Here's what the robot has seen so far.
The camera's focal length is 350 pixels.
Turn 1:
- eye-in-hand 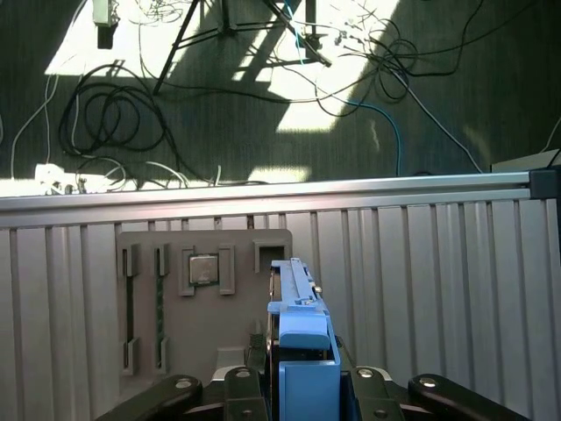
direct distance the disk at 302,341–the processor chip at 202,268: 30.8cm
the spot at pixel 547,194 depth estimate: 46.7cm
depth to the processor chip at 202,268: 40.7cm
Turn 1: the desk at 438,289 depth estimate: 45.3cm
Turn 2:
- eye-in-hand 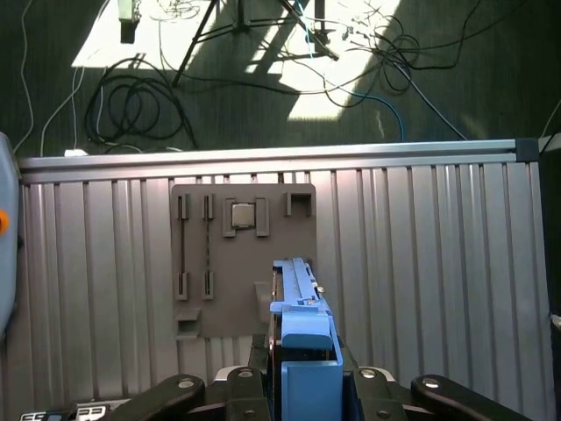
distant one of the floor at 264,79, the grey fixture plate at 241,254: The floor
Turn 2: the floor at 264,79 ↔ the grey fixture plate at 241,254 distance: 104.7cm
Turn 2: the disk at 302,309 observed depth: 12.9cm
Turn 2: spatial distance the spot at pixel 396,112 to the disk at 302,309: 145.3cm
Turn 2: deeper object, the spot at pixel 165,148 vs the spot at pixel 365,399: The spot at pixel 165,148
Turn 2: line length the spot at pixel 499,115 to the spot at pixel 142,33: 149.5cm
